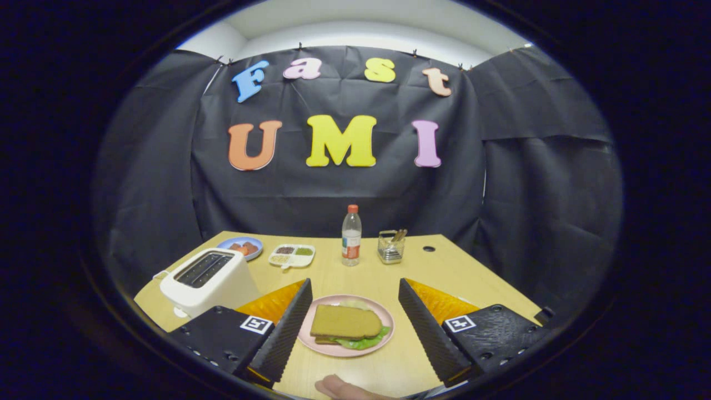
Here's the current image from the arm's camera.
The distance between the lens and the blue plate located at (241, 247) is 566 mm.
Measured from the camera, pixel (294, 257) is 582 mm away.
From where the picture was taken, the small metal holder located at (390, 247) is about 564 mm away.
